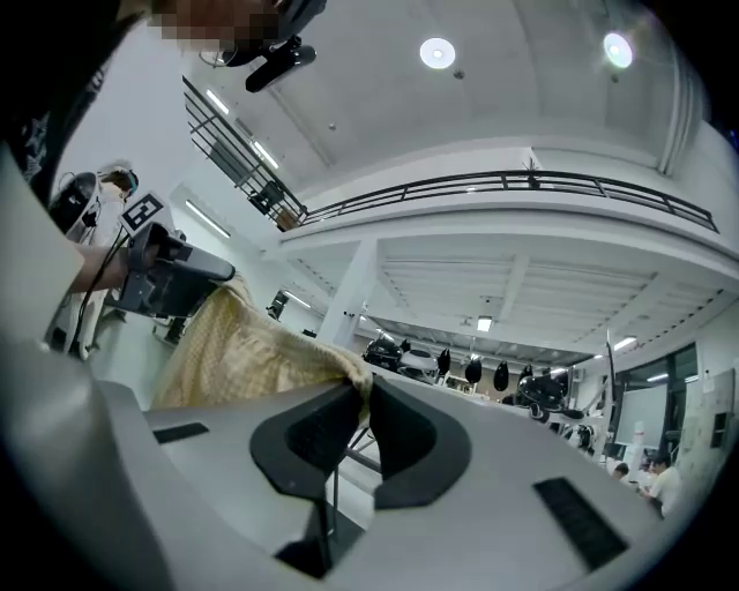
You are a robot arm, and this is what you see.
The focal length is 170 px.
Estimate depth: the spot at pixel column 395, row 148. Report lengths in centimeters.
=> Maybe 332.2 centimeters.
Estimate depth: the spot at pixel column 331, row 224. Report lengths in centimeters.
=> Maybe 241.3 centimeters.
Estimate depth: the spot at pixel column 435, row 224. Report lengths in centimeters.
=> Maybe 156.3 centimeters.
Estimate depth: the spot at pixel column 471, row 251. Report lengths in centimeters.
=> Maybe 183.6 centimeters.
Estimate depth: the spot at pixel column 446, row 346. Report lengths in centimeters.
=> Maybe 164.0 centimeters.
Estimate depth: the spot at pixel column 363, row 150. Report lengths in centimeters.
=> Maybe 381.5 centimeters.
